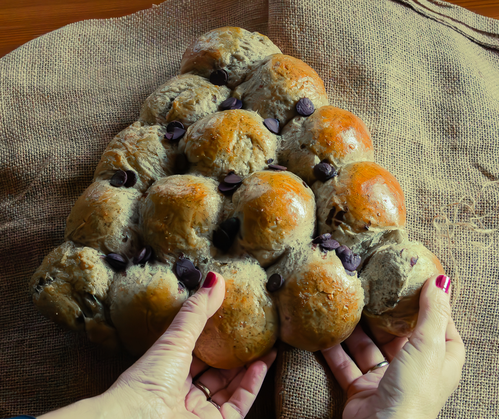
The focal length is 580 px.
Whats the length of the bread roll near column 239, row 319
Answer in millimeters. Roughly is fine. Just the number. 70
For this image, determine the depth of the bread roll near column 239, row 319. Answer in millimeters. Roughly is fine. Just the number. 364
